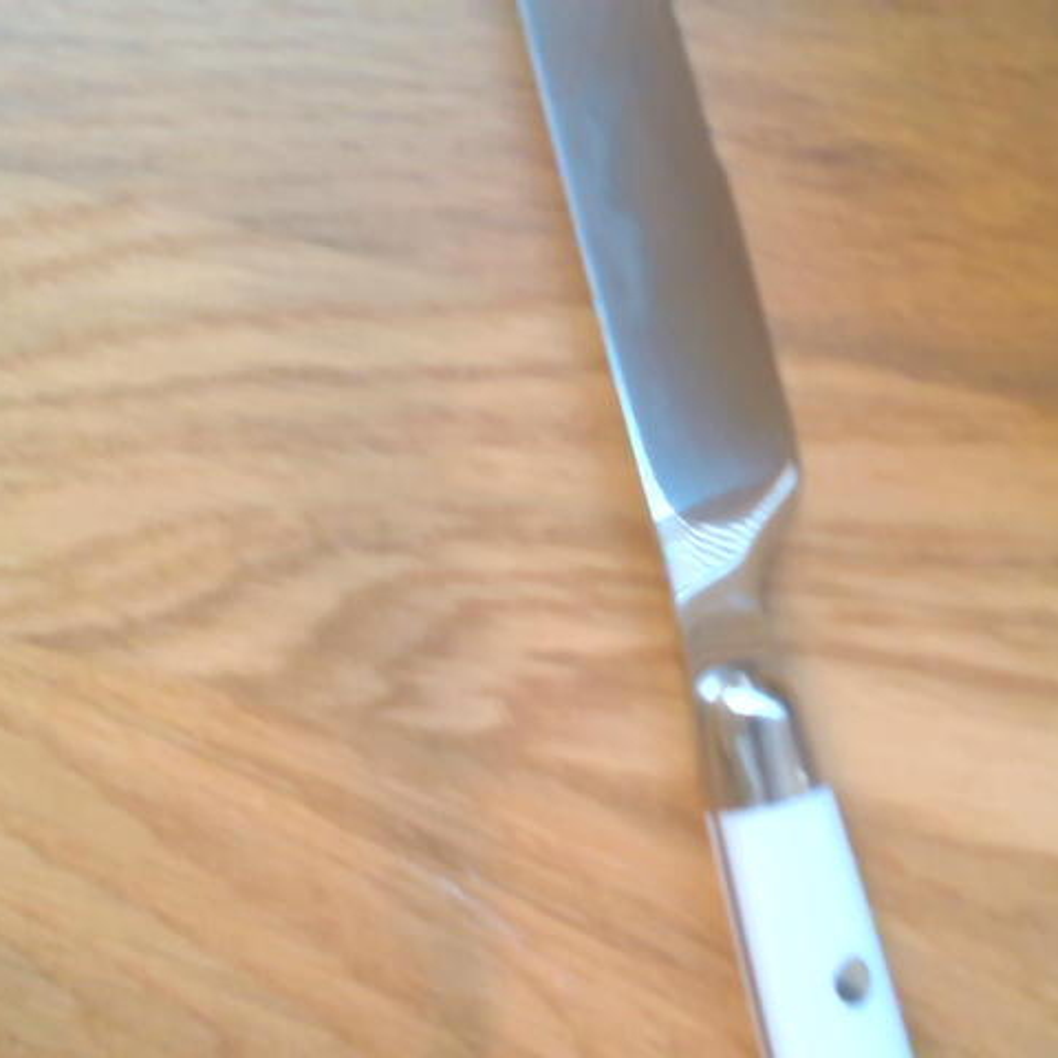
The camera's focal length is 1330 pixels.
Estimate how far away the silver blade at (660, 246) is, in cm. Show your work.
True size ≈ 1.8 cm
Edge pixels: (588, 266), (739, 226)
Size in the image = √((739 - 588)² + (266 - 226)²) = 156 px
Depth = focal length × true size / size in the image = 1330 × 1.8 / 156 = 15.3 cm
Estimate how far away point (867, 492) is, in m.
0.152
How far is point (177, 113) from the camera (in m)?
0.149
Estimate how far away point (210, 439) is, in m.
0.149
